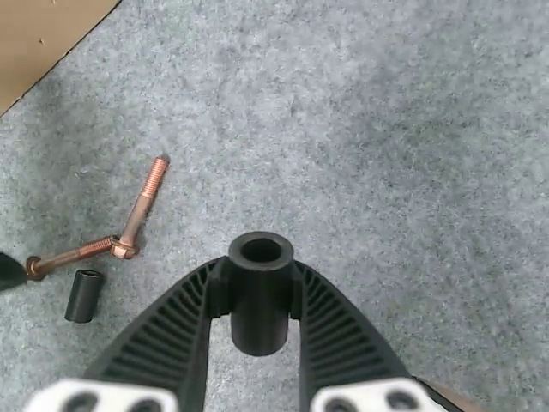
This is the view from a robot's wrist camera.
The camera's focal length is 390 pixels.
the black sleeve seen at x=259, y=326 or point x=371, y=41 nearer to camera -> the black sleeve seen at x=259, y=326
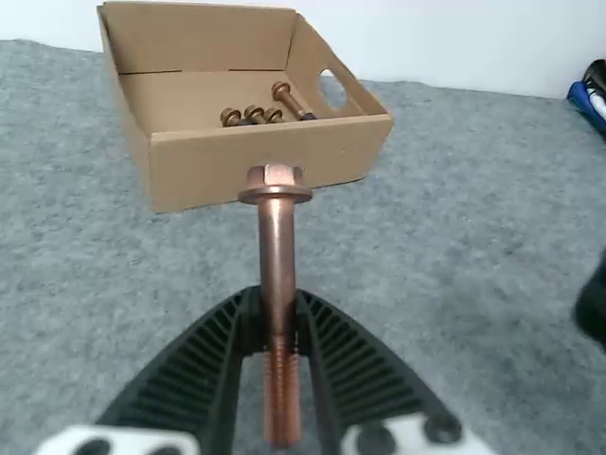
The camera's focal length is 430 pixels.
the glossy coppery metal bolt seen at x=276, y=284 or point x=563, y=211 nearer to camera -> the glossy coppery metal bolt seen at x=276, y=284
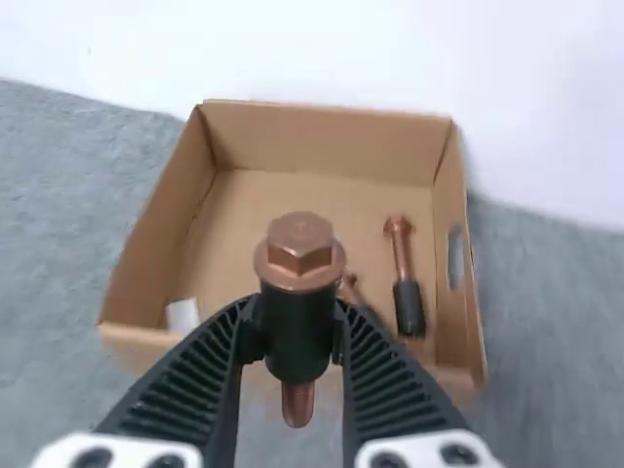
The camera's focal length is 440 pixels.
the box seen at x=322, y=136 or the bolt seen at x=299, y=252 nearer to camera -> the bolt
